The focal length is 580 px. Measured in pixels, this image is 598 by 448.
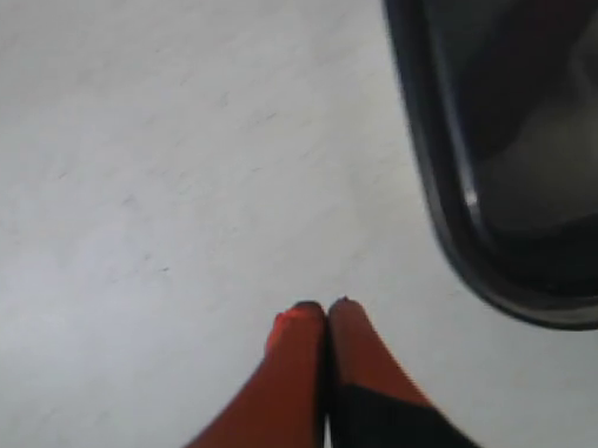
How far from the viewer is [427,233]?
245 millimetres

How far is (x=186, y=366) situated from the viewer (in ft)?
0.88

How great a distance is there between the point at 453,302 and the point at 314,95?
0.11 metres

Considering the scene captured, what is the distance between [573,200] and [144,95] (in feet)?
0.62

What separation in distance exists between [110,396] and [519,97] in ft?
0.73

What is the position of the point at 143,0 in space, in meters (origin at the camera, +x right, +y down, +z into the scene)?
(-0.069, -0.099, 0.256)

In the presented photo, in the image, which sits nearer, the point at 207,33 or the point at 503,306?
the point at 503,306

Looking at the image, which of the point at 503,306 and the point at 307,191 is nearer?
the point at 503,306

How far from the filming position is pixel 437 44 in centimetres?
23.4

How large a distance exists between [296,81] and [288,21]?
2.6 cm

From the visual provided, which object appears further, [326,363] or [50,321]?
[50,321]

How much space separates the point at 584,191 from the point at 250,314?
0.492ft

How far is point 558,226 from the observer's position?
0.24m

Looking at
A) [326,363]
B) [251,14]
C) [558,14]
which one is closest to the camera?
[326,363]

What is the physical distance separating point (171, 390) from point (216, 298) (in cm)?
4.7

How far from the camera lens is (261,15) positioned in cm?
24.7

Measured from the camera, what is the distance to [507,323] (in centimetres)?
24.3

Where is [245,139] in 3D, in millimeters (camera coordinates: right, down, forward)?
(-23, -37, 253)

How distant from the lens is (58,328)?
0.28 meters

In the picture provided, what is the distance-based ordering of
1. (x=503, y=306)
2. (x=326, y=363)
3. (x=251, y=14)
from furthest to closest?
(x=251, y=14), (x=503, y=306), (x=326, y=363)

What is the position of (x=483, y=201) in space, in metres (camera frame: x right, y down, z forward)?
(0.077, -0.009, 0.240)

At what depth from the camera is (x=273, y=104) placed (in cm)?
25.0

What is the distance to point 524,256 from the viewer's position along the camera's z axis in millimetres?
239
